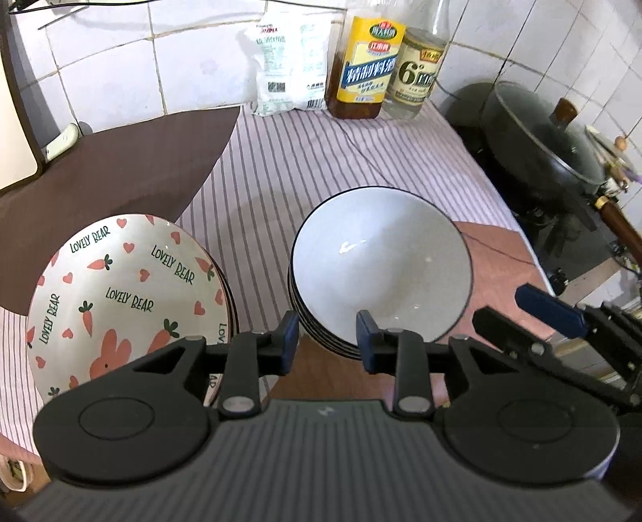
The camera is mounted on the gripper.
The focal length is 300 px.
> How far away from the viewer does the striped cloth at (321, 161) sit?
It's 36.0 cm away.
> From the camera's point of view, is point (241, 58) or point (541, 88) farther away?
Point (541, 88) sits farther back.
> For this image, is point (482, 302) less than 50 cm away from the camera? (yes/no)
Yes.
